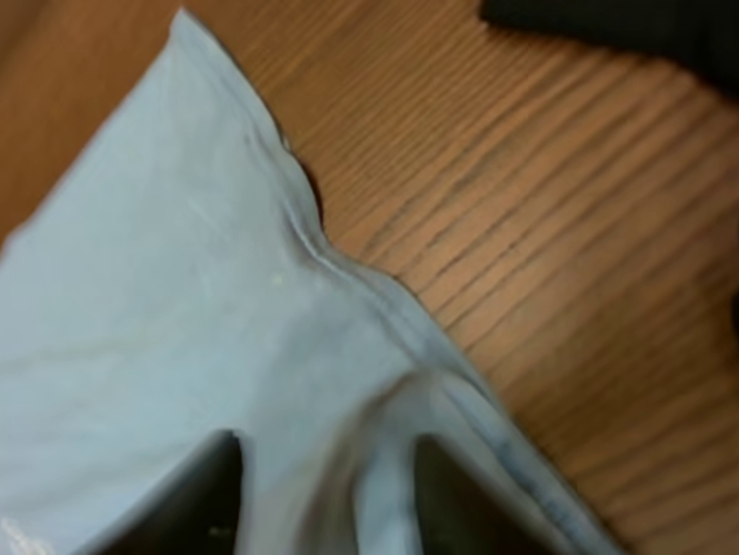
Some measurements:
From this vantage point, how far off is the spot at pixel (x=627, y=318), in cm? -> 18.7 centimeters
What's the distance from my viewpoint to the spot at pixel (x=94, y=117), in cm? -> 27.8 centimeters
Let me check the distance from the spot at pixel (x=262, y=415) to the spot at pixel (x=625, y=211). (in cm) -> 17.1 centimeters
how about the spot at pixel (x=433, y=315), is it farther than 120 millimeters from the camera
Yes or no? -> yes
